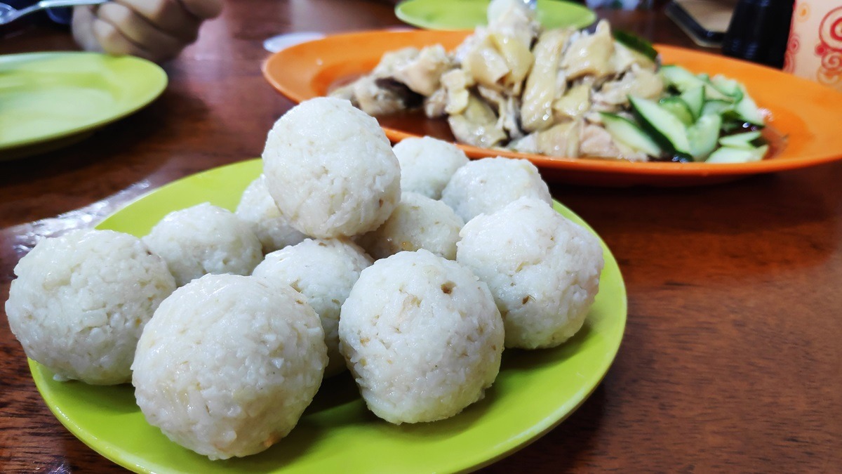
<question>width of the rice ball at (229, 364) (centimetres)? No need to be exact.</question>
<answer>4 cm</answer>
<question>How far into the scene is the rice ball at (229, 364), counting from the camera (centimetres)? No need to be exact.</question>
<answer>18 cm</answer>
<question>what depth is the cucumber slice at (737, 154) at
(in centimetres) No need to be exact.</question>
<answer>33 cm</answer>
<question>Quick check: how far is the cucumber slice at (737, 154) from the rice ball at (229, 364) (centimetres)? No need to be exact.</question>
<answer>24 cm</answer>
